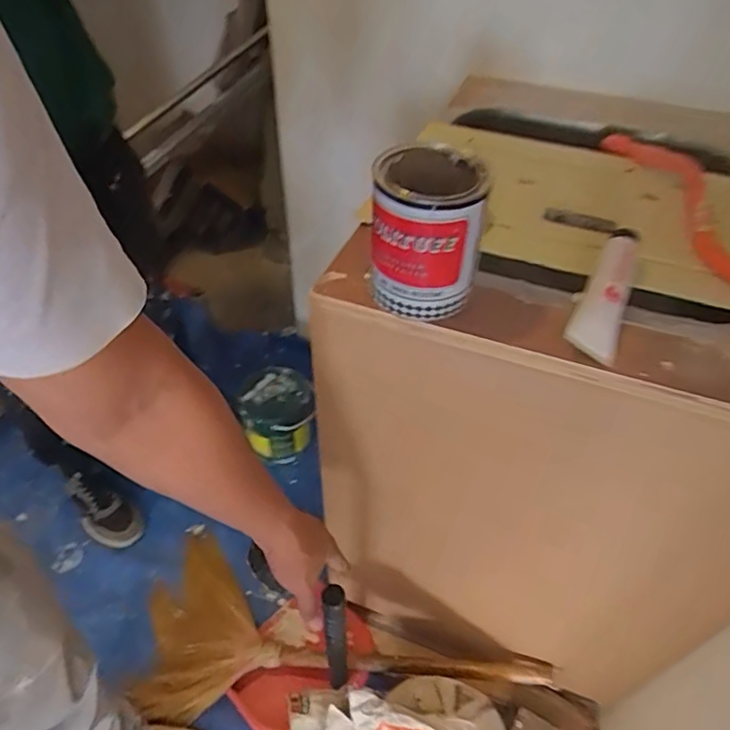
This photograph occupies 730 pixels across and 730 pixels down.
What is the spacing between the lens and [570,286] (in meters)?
0.560

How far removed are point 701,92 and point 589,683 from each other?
3.087ft

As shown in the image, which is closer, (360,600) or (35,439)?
(360,600)

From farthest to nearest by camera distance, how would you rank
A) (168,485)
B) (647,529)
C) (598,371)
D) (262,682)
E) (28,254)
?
(262,682) → (647,529) → (598,371) → (168,485) → (28,254)

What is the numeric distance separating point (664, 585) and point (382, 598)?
1.670 ft

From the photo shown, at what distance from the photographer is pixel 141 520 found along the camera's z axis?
1317 millimetres

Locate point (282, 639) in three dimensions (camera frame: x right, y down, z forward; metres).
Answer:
(-0.171, 0.567, 1.129)

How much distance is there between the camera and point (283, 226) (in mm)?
2055

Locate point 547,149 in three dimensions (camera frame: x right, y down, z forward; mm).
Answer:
(254, -299, 759)

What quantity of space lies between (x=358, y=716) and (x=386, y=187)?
694 mm

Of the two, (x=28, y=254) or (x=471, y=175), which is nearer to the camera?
(x=28, y=254)

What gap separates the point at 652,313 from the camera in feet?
1.745

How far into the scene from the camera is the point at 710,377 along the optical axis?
466mm

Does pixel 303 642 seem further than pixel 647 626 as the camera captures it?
Yes

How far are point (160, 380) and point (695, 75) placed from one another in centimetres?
75.0

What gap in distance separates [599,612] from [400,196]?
2.178 feet

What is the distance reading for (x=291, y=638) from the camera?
1133 millimetres

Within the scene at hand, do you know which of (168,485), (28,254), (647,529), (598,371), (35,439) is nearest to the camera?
(28,254)

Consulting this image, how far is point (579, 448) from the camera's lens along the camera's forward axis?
0.585m

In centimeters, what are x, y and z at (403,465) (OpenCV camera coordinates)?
(5.3, 13.6, 73.7)

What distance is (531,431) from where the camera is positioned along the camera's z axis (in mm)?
594

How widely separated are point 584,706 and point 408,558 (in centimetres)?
50.6

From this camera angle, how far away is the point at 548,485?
0.652 meters
